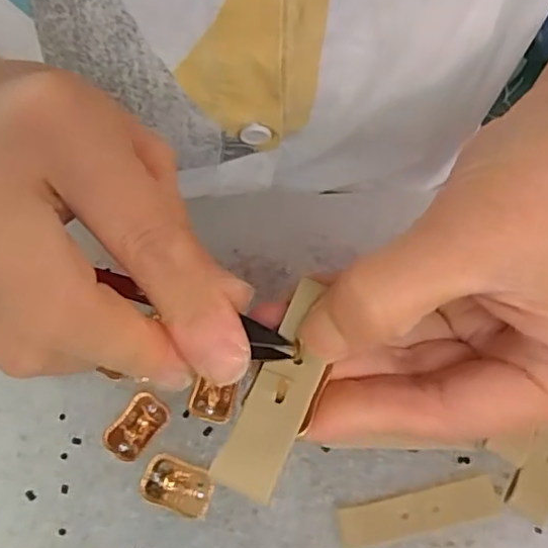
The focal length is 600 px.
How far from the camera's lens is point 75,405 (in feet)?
0.836

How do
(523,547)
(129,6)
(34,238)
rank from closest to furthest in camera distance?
(34,238) → (129,6) → (523,547)

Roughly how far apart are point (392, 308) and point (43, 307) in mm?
77

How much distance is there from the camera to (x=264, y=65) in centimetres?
21.5

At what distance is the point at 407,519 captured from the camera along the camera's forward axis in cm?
23.1

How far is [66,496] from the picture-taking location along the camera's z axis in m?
0.238

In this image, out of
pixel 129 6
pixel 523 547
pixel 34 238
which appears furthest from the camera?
pixel 523 547

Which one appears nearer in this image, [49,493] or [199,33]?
[199,33]

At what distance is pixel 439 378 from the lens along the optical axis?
0.155m

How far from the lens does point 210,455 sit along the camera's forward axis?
0.246 metres

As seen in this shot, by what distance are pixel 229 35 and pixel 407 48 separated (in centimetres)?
6.6

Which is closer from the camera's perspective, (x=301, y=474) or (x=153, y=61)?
(x=153, y=61)

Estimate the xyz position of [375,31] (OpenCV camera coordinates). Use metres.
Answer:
(0.036, -0.086, 0.212)

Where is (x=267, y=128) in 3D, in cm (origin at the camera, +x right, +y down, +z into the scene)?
(-0.3, -5.8, 23.8)

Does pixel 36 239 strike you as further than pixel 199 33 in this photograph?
No

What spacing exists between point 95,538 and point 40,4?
197 mm

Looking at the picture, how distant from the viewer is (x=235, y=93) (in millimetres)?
223

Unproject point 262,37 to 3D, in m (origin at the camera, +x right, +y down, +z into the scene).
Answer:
(-0.004, -0.083, 0.209)

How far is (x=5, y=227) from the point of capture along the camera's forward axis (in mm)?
127

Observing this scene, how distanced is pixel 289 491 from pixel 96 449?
3.16 inches

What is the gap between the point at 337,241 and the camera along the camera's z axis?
0.293 m

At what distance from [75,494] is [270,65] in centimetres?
18.2
